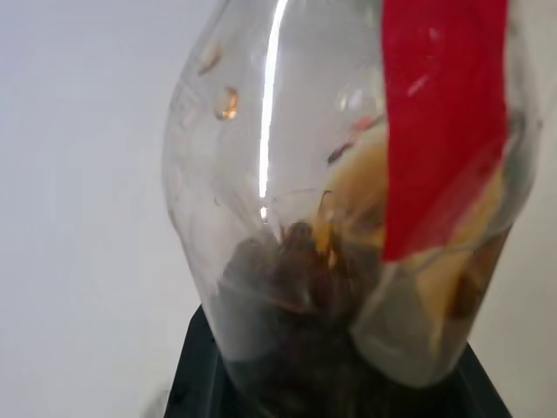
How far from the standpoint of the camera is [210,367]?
6.5cm
